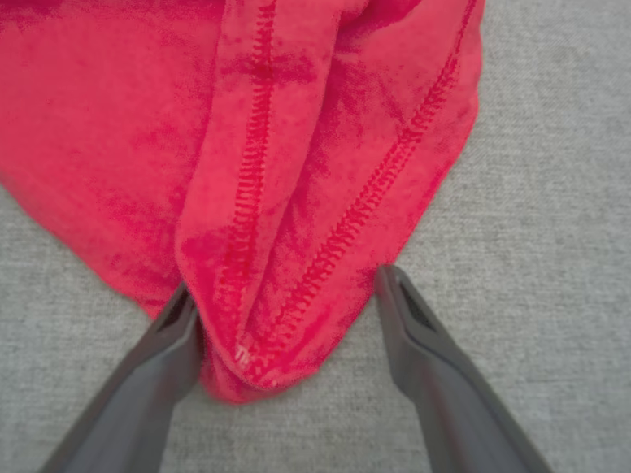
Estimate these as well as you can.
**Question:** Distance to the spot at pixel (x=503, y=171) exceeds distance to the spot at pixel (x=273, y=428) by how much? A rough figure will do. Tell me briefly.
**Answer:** Estimated 38 mm.

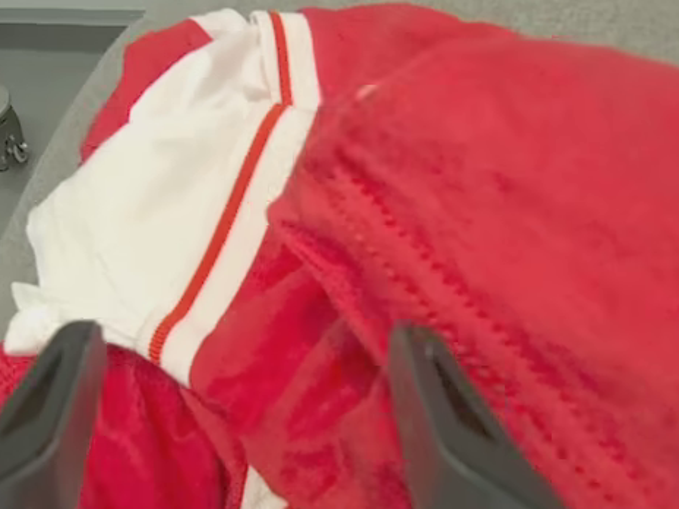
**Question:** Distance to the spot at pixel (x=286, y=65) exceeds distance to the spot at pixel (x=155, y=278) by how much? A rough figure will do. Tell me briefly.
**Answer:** Estimated 63 mm.

